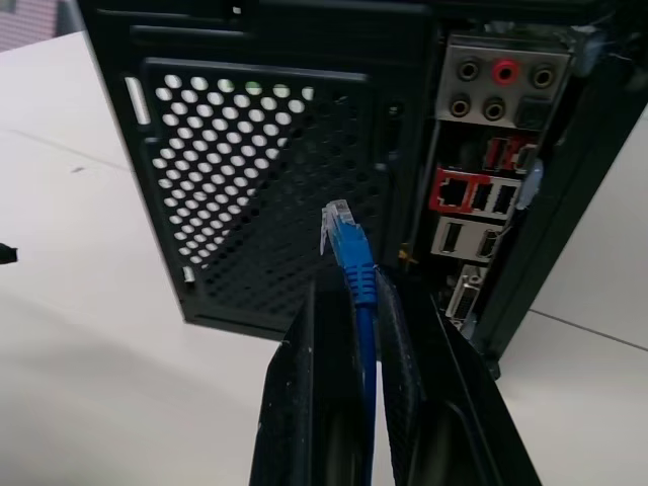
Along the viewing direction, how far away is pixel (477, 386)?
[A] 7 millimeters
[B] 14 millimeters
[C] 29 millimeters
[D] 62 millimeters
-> D
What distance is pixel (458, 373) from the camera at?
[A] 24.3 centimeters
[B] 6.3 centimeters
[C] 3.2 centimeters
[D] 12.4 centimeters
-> B
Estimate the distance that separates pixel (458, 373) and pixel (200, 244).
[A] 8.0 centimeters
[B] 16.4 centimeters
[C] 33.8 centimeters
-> B
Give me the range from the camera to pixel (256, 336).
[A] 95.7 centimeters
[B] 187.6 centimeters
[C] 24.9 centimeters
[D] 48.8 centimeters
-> C
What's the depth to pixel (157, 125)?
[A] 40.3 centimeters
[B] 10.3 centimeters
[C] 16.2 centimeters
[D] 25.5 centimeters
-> C
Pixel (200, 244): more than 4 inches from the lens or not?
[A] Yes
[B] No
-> A
